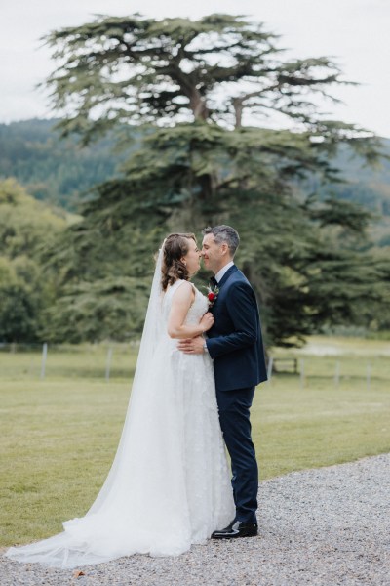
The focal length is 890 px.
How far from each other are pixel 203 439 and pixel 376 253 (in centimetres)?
2863

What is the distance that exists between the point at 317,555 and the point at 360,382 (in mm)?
25907

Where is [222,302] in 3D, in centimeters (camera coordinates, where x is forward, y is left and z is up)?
(601, -19, -6)

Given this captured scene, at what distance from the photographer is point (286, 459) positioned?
9.77 metres

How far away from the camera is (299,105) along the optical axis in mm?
30062

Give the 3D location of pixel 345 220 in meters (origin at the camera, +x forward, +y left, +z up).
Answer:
(32.09, -5.42, 2.61)

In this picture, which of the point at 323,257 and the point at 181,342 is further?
the point at 323,257

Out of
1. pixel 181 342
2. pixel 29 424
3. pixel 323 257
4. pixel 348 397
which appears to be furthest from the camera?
pixel 323 257

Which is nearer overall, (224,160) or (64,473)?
(64,473)

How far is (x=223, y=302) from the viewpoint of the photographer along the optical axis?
6.00 metres

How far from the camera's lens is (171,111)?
31.0 metres

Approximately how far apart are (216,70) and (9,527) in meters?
25.3

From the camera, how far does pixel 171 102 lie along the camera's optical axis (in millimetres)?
30797

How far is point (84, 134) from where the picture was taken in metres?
29.3

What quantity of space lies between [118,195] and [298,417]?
17.8 m

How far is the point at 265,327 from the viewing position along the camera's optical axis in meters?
30.0

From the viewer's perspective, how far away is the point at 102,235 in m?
31.0

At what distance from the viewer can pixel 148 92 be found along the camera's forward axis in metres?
29.9

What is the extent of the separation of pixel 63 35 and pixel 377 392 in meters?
14.5

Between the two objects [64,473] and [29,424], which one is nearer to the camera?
[64,473]

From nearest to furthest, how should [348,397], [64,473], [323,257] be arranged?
[64,473], [348,397], [323,257]

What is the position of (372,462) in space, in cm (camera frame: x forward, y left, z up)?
(962, -192, -182)

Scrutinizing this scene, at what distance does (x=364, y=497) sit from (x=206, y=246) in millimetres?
2834
